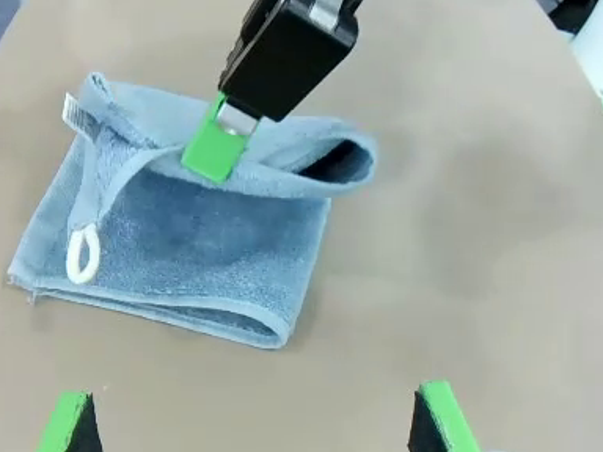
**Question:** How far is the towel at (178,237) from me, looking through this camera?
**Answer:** 340mm

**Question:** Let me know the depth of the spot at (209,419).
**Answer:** 277mm

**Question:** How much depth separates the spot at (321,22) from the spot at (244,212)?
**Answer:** 178mm

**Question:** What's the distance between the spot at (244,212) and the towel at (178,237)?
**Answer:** 45mm

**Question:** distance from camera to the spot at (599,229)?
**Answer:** 417mm

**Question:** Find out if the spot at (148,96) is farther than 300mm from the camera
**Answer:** yes

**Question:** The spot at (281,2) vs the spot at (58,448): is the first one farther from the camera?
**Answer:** yes

